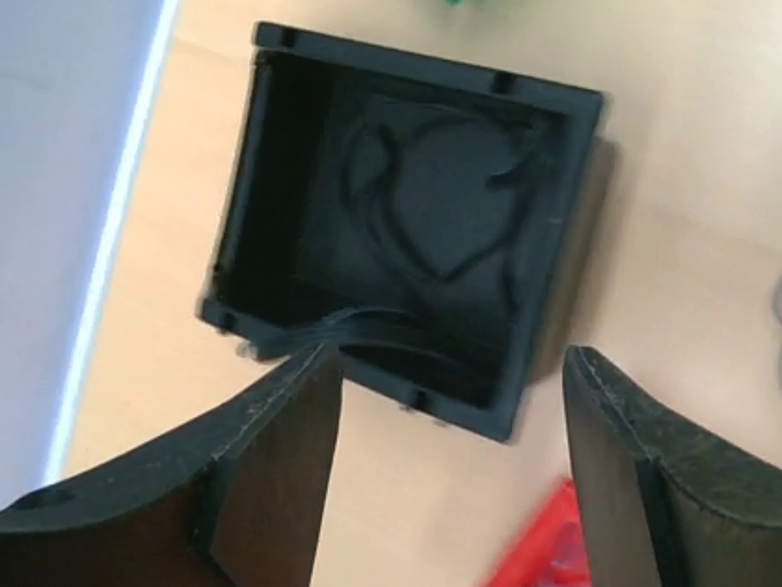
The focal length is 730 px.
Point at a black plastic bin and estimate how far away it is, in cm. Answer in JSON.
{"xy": [404, 202], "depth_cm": 34.0}
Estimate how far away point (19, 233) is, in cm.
37.8
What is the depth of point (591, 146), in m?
0.23
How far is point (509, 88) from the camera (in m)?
0.24
